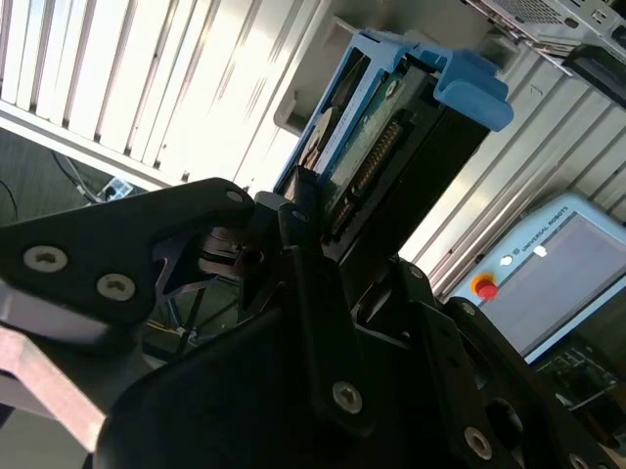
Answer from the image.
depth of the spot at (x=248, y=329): 8 centimetres
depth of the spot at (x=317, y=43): 44 centimetres
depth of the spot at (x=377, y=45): 16 centimetres
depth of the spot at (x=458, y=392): 8 centimetres
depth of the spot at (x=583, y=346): 179 centimetres
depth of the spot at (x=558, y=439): 8 centimetres
